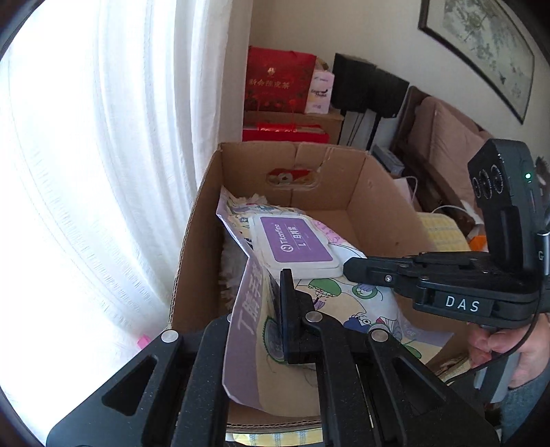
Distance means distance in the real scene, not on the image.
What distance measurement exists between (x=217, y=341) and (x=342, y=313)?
0.093m

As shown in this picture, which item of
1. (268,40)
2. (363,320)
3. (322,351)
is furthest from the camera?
(268,40)

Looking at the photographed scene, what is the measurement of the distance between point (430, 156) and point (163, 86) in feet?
3.840

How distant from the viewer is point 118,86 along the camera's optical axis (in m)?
0.135

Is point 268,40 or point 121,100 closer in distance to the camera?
point 121,100

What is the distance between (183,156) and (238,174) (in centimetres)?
10.9

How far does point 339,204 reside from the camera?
0.409 m

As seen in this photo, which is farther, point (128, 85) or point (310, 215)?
point (310, 215)

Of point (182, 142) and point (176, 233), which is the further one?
point (176, 233)

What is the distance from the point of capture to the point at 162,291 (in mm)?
364

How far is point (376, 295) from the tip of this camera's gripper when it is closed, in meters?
0.080

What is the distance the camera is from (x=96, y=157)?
155 mm

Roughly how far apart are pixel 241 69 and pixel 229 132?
14.0 centimetres

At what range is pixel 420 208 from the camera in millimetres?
795

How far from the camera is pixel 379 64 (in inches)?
30.33

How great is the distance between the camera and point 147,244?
1.023 ft

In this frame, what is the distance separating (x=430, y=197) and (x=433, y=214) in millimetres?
357

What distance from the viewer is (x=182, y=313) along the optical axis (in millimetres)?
142

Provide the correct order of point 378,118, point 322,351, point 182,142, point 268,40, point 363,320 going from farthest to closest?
point 378,118 > point 268,40 > point 182,142 > point 363,320 > point 322,351

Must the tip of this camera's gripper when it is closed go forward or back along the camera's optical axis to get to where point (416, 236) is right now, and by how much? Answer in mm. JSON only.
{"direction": "forward", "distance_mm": 84}

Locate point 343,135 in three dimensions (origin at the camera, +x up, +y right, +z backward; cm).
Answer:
(46.9, 38.5, -104.5)

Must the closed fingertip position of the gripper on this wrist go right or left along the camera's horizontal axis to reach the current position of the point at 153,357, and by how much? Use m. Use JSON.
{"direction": "left", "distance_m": 0.040}

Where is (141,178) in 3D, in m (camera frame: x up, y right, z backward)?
(0.055, -0.168, -0.229)

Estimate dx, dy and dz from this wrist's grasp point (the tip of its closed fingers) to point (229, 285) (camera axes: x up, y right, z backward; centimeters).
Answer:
(-4.6, -5.6, -12.6)

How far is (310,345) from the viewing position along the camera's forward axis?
0.226ft

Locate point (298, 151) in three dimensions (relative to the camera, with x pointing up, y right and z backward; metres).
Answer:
(0.113, 0.041, -0.328)

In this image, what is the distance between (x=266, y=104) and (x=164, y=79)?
1.529 ft
